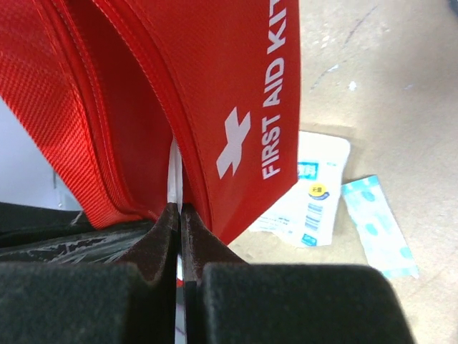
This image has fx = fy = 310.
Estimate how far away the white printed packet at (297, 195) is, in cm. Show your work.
True size ≈ 11.0 cm
Opposite edges: (288, 242), (311, 132)
Apparent size = √((311 - 288)² + (242 - 132)²) = 112 px
Depth = focal length · true size / apparent size = 310 · 11.0 / 112 = 30.4 cm
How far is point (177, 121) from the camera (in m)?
0.10
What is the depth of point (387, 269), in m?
0.27
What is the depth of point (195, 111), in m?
0.11
